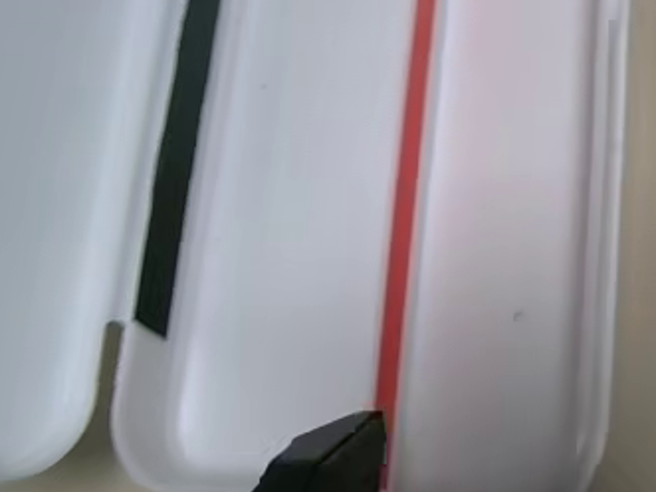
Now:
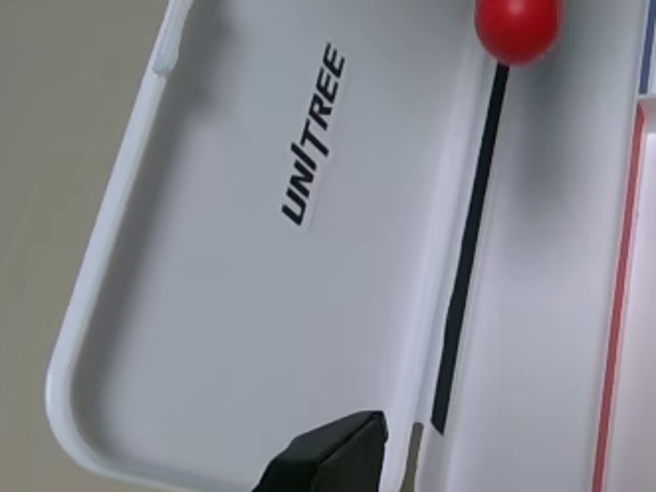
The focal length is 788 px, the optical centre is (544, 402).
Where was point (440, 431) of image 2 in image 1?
[161, 335]
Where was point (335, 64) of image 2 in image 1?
out of view
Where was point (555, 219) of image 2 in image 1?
[327, 20]
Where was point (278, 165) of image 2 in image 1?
out of view
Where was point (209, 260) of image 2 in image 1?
out of view
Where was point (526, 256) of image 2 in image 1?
[285, 75]
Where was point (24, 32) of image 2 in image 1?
out of view
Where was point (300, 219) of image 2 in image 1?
out of view
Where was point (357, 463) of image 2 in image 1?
on the gripper
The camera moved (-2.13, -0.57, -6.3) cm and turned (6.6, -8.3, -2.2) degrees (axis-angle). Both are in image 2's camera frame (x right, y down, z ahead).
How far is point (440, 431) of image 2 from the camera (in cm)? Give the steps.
Same point in image 1: (161, 335)
Lens distortion: small
With the camera's turn undone = (161, 335) rotated by (-6.6, 8.3, 2.2) degrees = (296, 416)
Disparity in x = 296 − 440 = -144 px
Pixels from centre = 296 − 544 = -248 px
Depth = (focal length × move right − pixels from centre × move ahead) ÷ disparity = (788 × (-2.13) − (-248) × (-6.3)) ÷ (-144) = (-1678.44 − 1562.4) ÷ (-144) = -3240.84 ÷ (-144) = 22.5 cm
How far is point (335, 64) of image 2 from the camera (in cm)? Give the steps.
Same point in image 1: out of view, so can't triangulate
Depth ≈ 21.3 cm
